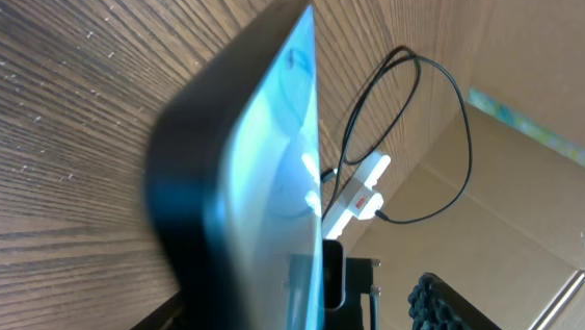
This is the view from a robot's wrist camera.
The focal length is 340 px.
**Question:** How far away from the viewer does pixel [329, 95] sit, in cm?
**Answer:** Looks like 33.7 centimetres.

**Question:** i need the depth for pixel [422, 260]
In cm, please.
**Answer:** 85.7 centimetres.

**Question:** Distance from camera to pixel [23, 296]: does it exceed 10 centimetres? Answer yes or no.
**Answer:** yes

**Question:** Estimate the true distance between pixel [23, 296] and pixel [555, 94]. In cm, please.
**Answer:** approx 86.3 centimetres

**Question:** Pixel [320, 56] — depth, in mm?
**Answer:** It's 288 millimetres away.

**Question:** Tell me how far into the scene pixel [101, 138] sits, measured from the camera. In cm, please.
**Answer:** Somewhere near 18.5 centimetres.

